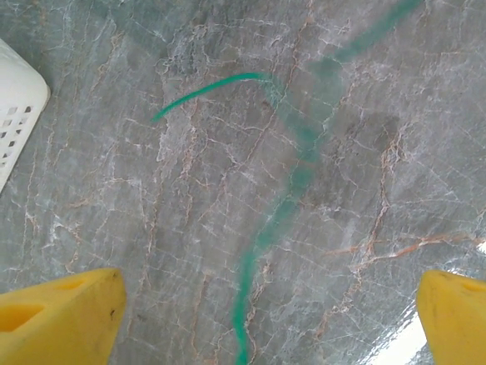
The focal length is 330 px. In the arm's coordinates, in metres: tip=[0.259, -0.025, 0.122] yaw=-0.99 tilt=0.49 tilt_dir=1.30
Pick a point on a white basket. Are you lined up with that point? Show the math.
White basket: pixel (17, 115)
Spot straight below the gripper: (330, 205)
Offset right in the image ≈ -0.211 m
Offset up in the image ≈ 0.055 m
Image right, in the arm's axes = (cos(yaw), sin(yaw)) = (cos(-0.99), sin(-0.99)) = (0.549, -0.836)
Image up, in the arm's axes = (-sin(yaw), cos(yaw)) = (0.836, 0.549)
Move = offset right · image right + offset up · image up = -0.211 · (0.549, -0.836) + 0.055 · (0.836, 0.549) = (-0.070, 0.207) m
Target = tip + move = (0.259, -0.025) + (-0.070, 0.207) = (0.189, 0.182) m
Length of the move = √((-0.070)² + 0.207²) = 0.219 m
Lined up (within 0.02 m)? 0.219 ≥ 0.02, so no
